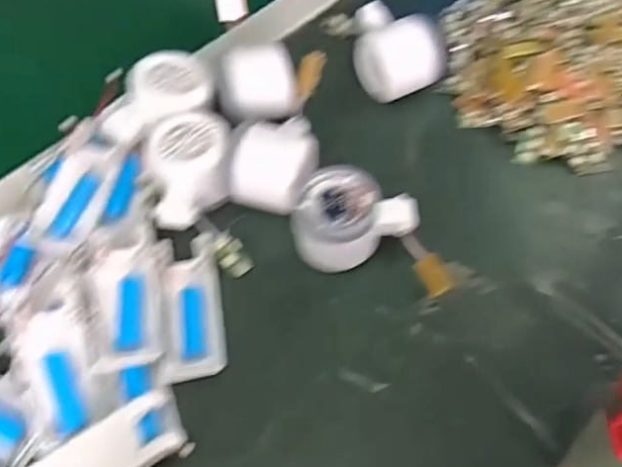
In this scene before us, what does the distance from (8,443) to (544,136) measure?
442 millimetres

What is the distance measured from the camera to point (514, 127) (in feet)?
1.56

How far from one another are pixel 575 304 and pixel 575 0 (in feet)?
0.93

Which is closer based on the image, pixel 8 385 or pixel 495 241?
pixel 8 385

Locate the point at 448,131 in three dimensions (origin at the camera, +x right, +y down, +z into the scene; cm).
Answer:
(12.1, -8.9, 49.4)

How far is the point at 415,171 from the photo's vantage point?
0.48 m

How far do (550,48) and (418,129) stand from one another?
0.14 m

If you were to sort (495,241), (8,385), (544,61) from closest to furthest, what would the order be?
(8,385) < (495,241) < (544,61)

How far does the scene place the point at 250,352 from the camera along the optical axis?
0.40 m

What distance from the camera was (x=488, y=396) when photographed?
365 millimetres

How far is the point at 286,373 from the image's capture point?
39.2 centimetres

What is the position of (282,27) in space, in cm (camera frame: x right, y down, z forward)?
(-2.4, -19.2, 55.6)

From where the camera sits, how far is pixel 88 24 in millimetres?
784

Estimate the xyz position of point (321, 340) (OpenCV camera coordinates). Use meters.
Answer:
(0.009, 0.076, 0.401)

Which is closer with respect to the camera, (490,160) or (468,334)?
(468,334)

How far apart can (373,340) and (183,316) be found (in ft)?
0.43

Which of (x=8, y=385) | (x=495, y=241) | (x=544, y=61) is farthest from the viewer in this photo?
(x=544, y=61)

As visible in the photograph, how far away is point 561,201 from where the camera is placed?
1.462 feet

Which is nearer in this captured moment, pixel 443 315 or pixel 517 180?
pixel 443 315

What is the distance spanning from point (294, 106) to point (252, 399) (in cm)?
22.5

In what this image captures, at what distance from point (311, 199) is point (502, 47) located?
247mm

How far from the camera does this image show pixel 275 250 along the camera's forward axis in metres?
0.43

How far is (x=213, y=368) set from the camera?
15.35 inches
